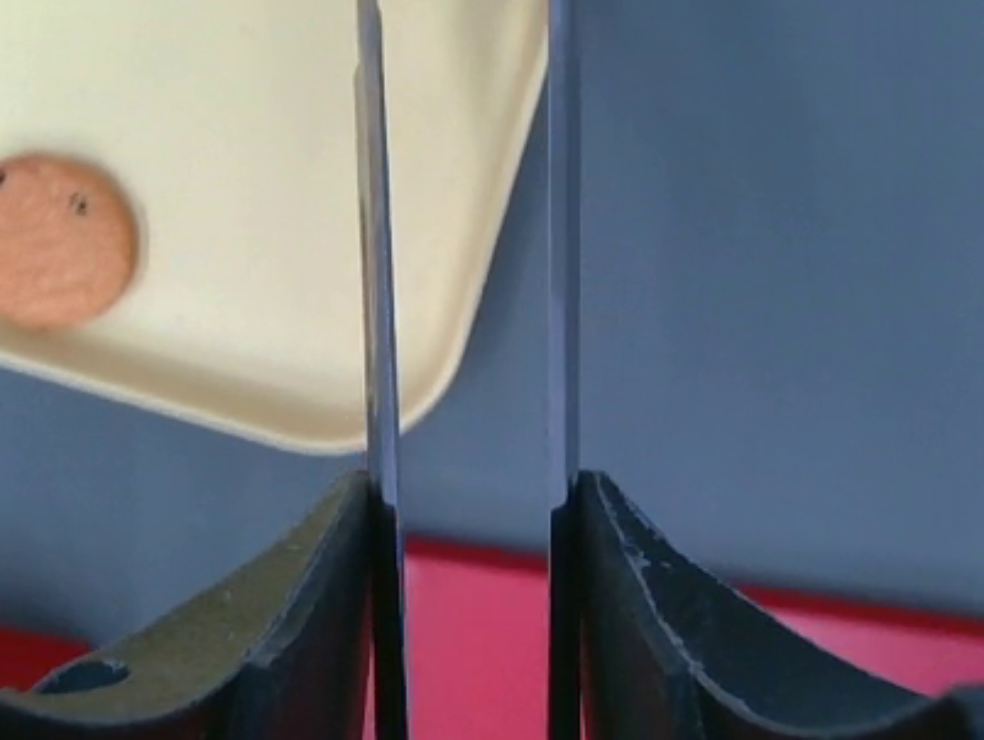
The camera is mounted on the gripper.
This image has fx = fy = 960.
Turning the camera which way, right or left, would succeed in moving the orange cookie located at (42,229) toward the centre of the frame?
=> left
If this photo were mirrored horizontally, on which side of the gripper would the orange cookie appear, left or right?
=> right
